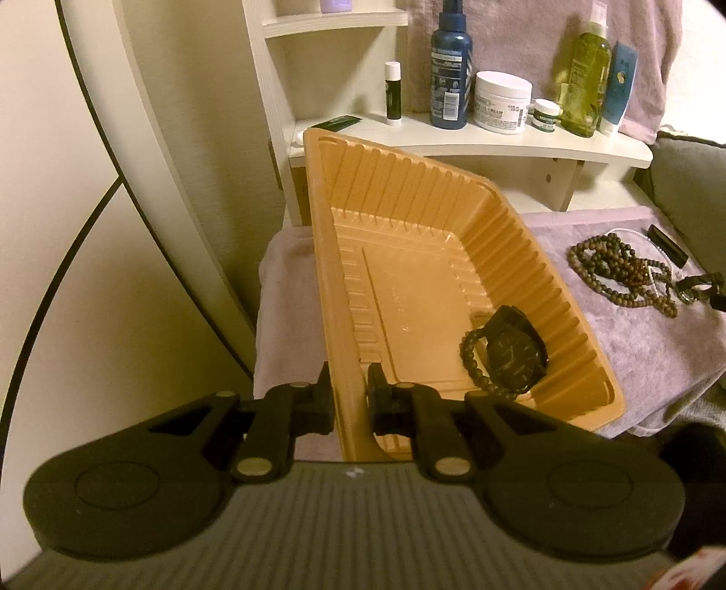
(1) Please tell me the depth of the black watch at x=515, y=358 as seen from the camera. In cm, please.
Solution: About 23.3 centimetres.
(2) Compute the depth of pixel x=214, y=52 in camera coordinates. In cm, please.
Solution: About 29.1 centimetres.
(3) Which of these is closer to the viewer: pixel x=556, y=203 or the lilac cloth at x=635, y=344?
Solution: The lilac cloth at x=635, y=344.
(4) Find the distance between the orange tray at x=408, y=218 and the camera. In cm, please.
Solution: About 32.8 centimetres.
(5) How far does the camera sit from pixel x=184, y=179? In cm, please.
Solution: About 41.3 centimetres.
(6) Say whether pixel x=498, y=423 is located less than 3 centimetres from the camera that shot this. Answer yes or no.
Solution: No.
